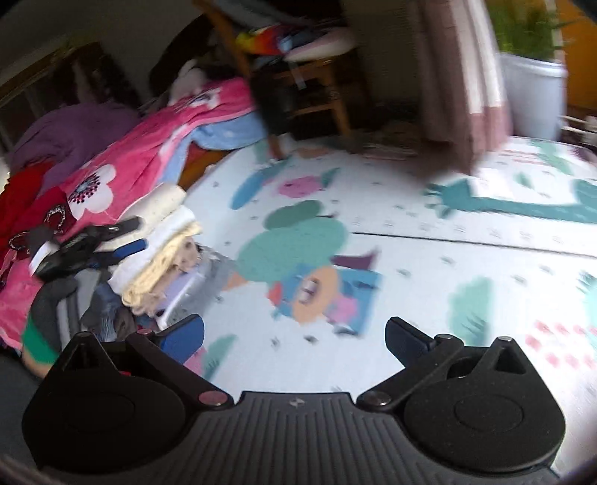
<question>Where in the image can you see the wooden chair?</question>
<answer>(339, 117)</answer>
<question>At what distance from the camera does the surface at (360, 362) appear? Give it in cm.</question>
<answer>The camera is 53.5cm from the surface at (360, 362).</answer>
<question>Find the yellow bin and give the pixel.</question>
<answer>I'd need a view that shows the yellow bin, and this one doesn't.</answer>
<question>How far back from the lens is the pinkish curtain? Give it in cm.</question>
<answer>Looks like 52.5cm.</answer>
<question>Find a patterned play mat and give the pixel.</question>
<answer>(410, 239)</answer>
